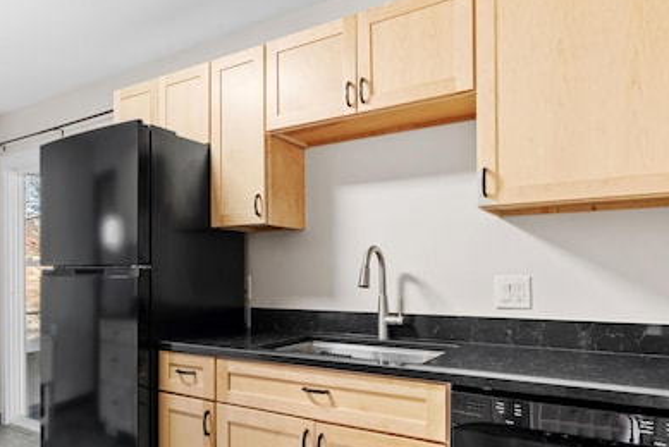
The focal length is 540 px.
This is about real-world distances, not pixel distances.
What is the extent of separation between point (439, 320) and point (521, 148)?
78 cm

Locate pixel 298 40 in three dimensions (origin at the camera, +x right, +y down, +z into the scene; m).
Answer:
(-0.15, -0.73, 2.26)

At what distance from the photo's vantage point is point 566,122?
5.67 feet

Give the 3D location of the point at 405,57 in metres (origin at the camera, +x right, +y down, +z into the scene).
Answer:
(0.24, -0.58, 2.02)

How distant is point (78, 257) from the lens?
2238mm

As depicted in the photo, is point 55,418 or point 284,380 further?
point 55,418

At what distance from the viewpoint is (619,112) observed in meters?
1.66

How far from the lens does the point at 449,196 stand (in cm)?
227

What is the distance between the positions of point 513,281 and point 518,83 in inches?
28.5

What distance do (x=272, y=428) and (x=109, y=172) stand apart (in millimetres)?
1211

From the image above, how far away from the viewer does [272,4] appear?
2653 millimetres

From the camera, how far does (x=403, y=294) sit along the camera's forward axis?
7.59 ft

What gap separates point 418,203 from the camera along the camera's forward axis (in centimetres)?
233

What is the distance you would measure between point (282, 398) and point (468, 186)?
1.10 m

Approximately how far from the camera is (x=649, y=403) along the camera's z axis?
1284 mm

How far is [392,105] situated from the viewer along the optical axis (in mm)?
2036

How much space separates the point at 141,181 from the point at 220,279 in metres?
0.61

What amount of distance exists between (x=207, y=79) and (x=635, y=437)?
2.09 meters

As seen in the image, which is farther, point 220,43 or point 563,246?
point 220,43

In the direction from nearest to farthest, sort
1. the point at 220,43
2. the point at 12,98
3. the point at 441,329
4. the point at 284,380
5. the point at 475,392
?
the point at 475,392 < the point at 284,380 < the point at 441,329 < the point at 220,43 < the point at 12,98

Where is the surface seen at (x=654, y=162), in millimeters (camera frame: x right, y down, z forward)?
(876, -160, 1616)

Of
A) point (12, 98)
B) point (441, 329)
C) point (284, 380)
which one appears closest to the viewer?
point (284, 380)

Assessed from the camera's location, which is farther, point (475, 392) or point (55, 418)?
point (55, 418)
